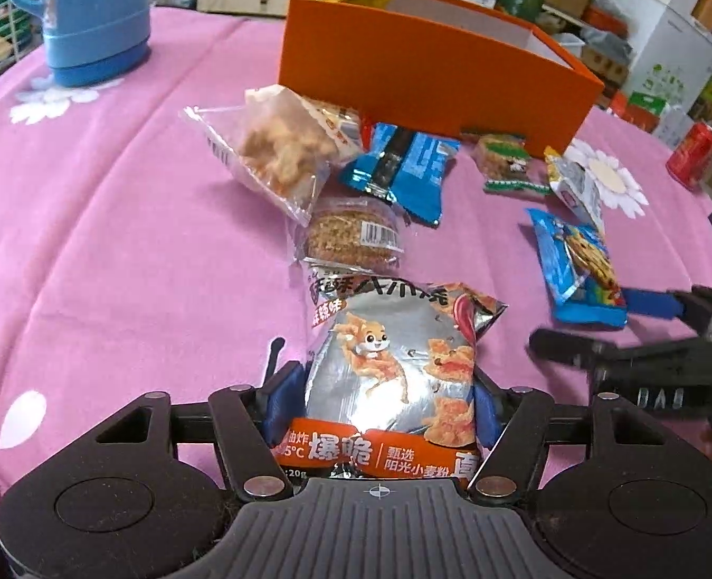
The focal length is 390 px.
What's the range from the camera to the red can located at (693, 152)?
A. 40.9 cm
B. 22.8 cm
A
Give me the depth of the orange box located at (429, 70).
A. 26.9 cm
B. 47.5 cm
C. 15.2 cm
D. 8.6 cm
A
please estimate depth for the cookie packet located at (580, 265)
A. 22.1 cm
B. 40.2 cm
A
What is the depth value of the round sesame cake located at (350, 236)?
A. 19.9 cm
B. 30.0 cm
A
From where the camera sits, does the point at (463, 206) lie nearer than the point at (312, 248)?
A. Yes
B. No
B
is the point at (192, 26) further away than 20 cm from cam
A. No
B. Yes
B
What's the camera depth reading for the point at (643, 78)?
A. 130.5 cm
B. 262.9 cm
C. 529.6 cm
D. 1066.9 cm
A
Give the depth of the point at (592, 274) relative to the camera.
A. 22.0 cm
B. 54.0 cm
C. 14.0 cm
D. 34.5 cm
A
